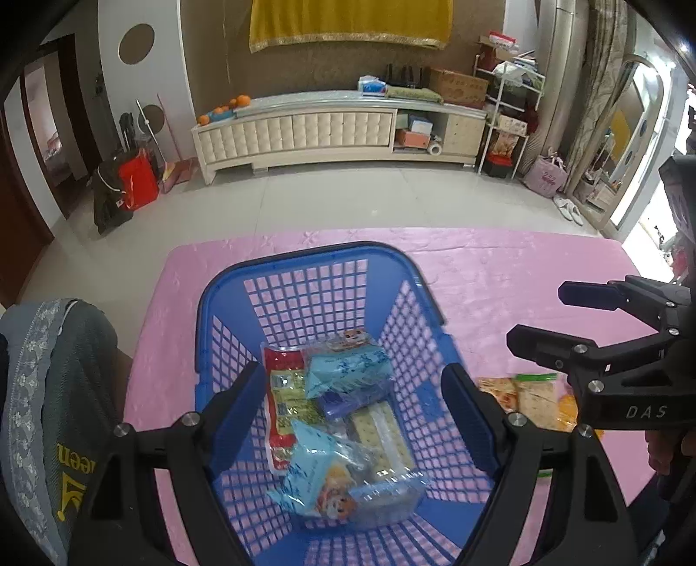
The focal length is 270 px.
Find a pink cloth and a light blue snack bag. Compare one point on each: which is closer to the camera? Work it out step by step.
Pink cloth: at (491, 281), depth ≈ 36.6 cm
Light blue snack bag: at (339, 372), depth ≈ 22.4 cm
Compare the depths: 22.4 < 36.6
Closer: light blue snack bag
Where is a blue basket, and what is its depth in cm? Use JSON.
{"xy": [291, 299], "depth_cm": 24.1}
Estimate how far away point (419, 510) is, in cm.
18.5
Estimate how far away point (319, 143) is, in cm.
126.8
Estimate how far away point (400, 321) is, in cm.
23.4
